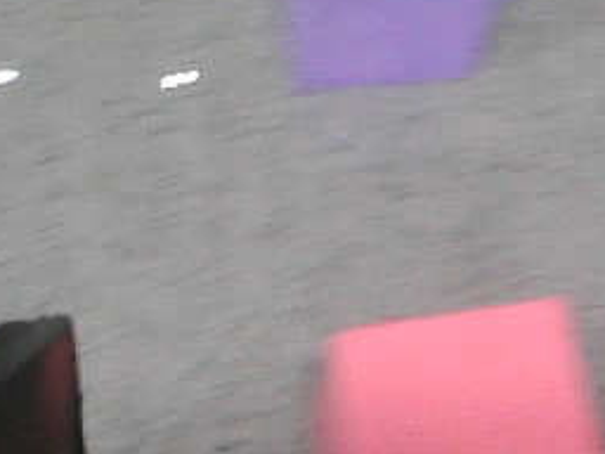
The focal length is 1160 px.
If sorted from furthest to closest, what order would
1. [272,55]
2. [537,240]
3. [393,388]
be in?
[272,55], [537,240], [393,388]

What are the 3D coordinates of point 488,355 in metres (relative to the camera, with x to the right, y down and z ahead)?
(0.046, 0.032, 0.286)

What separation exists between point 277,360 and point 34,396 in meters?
0.248

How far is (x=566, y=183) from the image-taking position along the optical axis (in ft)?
1.236

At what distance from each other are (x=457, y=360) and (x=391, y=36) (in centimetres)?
12.4

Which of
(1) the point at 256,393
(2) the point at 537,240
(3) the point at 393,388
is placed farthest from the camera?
(2) the point at 537,240

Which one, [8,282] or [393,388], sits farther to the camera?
[8,282]

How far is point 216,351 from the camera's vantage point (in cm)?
34.7

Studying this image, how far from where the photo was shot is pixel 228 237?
1.192ft

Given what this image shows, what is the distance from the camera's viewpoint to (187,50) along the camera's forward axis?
1.293 feet

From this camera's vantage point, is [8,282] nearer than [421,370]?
No

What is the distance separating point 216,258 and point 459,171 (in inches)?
3.27

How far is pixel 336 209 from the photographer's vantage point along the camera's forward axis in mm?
369

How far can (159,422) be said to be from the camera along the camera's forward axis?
1.106 ft

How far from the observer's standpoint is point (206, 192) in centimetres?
37.0

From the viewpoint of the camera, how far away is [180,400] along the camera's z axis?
13.39 inches

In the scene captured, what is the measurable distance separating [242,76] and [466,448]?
165mm

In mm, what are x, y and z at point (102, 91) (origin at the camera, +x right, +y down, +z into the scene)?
(-64, -44, 386)

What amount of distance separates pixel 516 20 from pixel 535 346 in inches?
6.30

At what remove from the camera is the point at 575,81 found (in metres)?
0.396

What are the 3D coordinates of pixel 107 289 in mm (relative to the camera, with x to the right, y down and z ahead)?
(-56, 18, 354)

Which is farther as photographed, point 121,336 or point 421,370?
point 121,336

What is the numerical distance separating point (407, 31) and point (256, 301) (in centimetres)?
9.7
